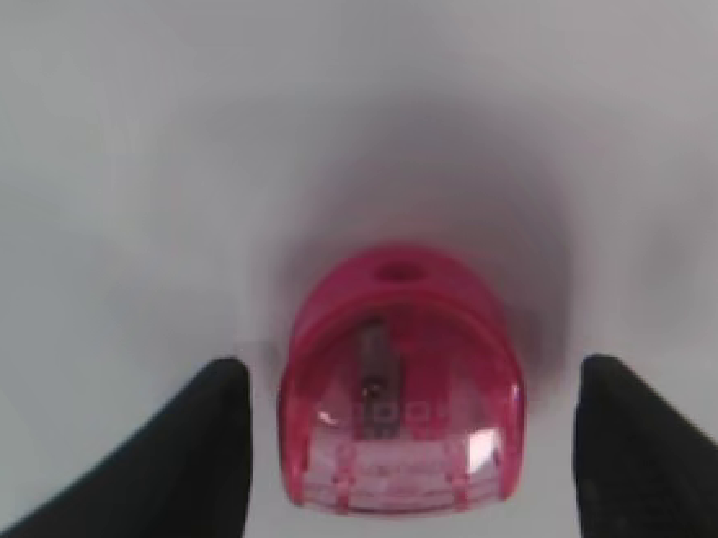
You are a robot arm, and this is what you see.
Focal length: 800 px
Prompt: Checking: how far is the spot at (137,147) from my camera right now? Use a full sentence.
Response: Measured from the camera, the spot at (137,147) is 11.9 centimetres away.

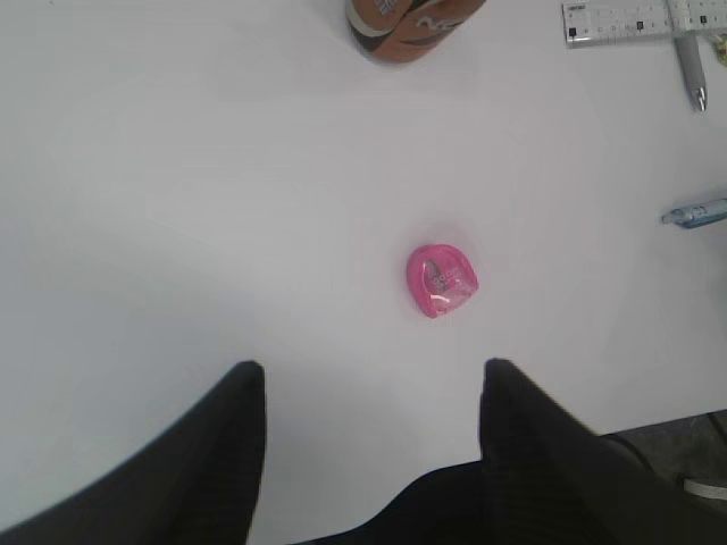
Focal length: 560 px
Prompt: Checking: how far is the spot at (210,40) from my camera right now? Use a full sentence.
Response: Measured from the camera, the spot at (210,40) is 29.8 centimetres away.

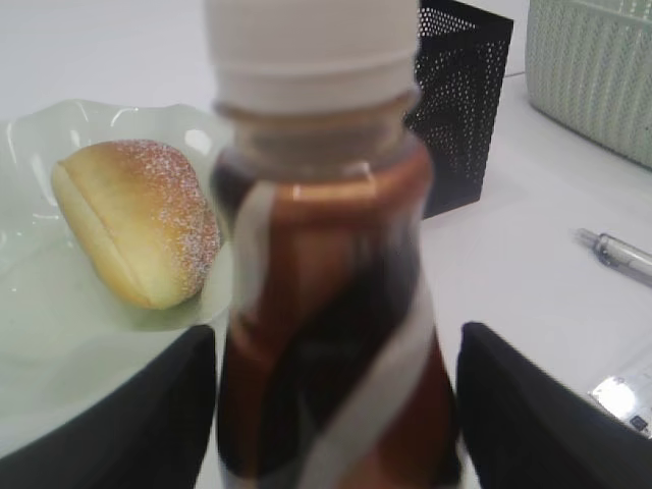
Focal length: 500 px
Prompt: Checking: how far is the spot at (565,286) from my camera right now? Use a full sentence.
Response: Measured from the camera, the spot at (565,286) is 25.1 centimetres away.

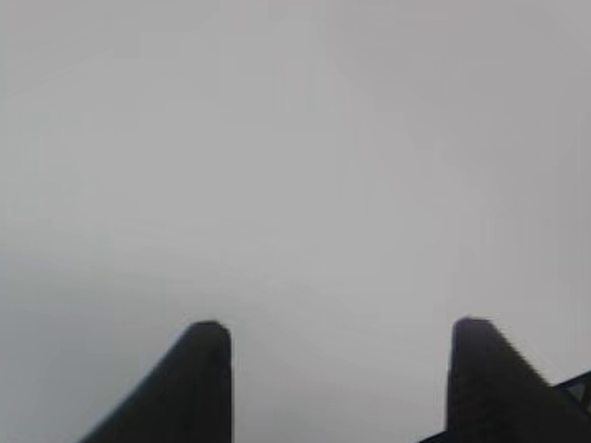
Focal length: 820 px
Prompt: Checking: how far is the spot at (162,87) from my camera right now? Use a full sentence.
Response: Measured from the camera, the spot at (162,87) is 31.9 centimetres away.

